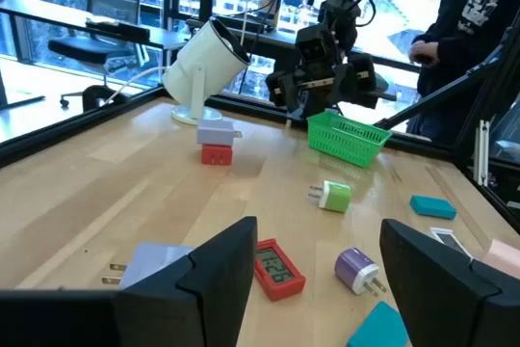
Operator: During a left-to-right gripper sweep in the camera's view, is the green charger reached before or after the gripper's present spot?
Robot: after
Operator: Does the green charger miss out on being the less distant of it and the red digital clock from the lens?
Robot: yes
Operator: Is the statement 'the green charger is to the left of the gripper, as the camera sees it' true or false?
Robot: false
